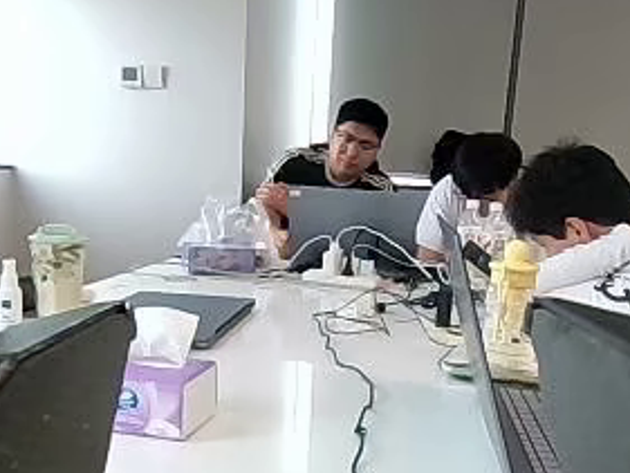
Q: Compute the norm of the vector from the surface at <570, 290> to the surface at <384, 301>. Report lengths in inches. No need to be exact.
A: About 16 in apart.
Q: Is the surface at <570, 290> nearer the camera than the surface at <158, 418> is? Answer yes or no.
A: No.
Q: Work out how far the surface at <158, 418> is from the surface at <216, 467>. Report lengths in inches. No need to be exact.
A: ~3 in
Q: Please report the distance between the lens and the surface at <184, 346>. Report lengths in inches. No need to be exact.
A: Roughly 29 in from the viewpoint.
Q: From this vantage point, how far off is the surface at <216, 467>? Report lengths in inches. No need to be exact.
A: The surface at <216, 467> sits about 25 in away.
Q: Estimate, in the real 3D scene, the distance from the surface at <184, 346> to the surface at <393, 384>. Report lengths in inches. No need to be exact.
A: Best guess: 12 in.
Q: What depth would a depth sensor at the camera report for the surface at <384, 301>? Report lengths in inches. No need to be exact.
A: Estimated at 56 in.
